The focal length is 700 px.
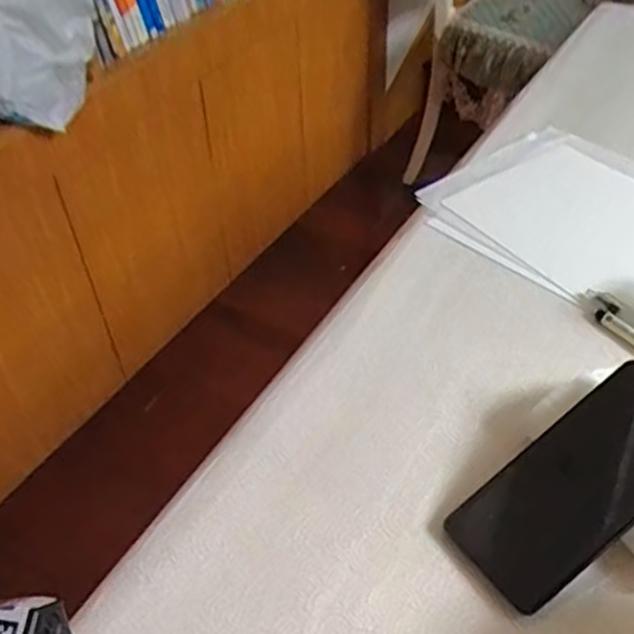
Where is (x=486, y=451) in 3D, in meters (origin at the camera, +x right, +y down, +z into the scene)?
(0.113, 0.090, 0.460)

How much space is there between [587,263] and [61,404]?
1.103m

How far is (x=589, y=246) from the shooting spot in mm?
641

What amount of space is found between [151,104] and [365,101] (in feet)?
3.297

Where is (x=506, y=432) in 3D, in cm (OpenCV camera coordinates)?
(12.7, 7.8, 46.5)

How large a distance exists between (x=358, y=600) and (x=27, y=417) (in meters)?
1.108

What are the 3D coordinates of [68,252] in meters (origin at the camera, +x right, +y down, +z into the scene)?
(-0.476, -0.121, 1.381)

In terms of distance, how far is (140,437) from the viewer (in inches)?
60.45

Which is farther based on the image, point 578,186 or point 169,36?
point 169,36

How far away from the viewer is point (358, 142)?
242.7cm

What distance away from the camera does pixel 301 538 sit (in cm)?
44.1

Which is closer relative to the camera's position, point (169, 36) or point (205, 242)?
point (169, 36)

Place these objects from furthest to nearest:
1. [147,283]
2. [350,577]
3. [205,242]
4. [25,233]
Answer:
[205,242] → [147,283] → [25,233] → [350,577]

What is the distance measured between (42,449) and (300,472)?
1079 mm

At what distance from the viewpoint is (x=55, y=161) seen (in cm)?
128.0

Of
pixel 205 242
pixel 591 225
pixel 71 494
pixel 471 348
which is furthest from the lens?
pixel 205 242

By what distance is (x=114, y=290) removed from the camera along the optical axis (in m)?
1.489

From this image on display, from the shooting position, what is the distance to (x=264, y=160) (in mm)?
2032

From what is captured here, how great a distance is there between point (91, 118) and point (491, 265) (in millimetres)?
936

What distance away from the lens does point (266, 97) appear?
1.902 metres

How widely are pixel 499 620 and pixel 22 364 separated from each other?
112.8 centimetres

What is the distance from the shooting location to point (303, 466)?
482 millimetres

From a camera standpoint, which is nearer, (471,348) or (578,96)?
(471,348)
